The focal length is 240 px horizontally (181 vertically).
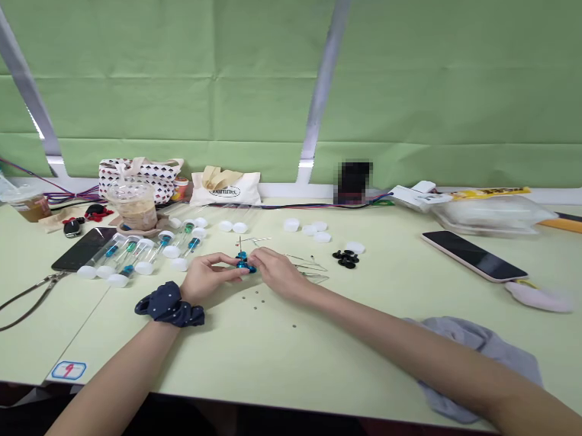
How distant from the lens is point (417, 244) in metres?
0.63

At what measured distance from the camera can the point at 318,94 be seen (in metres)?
0.62

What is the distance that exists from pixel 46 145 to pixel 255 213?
2.277 ft

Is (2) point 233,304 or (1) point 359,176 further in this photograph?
(1) point 359,176

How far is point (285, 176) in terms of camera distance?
2.318ft

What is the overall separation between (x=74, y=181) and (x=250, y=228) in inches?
23.53

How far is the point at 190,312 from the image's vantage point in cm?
32.3

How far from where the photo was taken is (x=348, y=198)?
30.83 inches

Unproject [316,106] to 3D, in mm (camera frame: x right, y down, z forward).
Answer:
(61, -382, 646)

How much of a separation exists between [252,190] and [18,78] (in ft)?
2.41

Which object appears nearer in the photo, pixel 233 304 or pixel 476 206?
pixel 233 304

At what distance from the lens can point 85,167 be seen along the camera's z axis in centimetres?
56.7

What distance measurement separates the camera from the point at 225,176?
63.9 cm

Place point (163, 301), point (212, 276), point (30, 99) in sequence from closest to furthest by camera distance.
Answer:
point (163, 301), point (212, 276), point (30, 99)

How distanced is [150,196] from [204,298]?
0.31m

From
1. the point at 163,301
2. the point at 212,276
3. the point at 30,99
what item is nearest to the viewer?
the point at 163,301

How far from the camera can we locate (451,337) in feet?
1.38

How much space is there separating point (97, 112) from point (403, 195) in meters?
0.85

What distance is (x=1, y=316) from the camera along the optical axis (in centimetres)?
29.2

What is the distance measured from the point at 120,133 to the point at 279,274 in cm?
63.6

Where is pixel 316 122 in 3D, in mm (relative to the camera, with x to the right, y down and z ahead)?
(63, -341, 674)

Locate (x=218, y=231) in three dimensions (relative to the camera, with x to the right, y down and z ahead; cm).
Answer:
(-17.4, 4.4, 56.2)

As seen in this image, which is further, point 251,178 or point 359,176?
point 359,176
